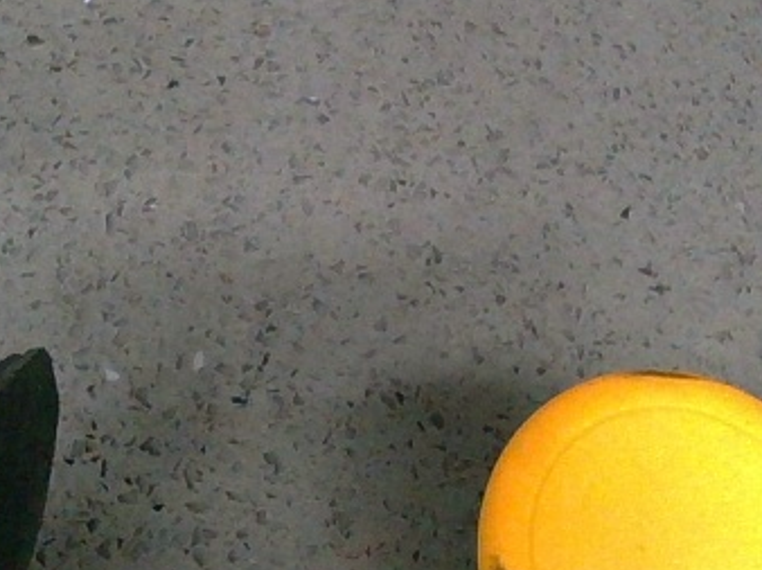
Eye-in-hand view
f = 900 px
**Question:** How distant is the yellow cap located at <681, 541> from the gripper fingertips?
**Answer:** The gap between the jaw tips and the yellow cap located at <681, 541> is about 34 mm.

